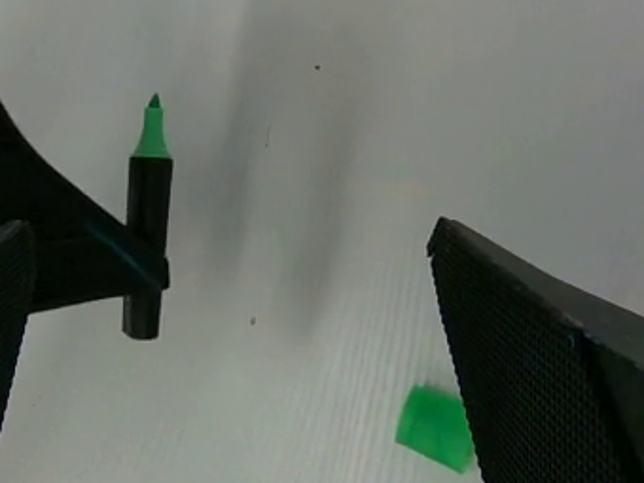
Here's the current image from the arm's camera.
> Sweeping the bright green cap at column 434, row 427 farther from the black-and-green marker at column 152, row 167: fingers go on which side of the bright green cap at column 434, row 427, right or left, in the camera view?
Left.
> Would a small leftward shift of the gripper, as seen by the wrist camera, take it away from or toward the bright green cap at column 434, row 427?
Away from.
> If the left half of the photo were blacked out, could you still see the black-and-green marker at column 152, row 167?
No.
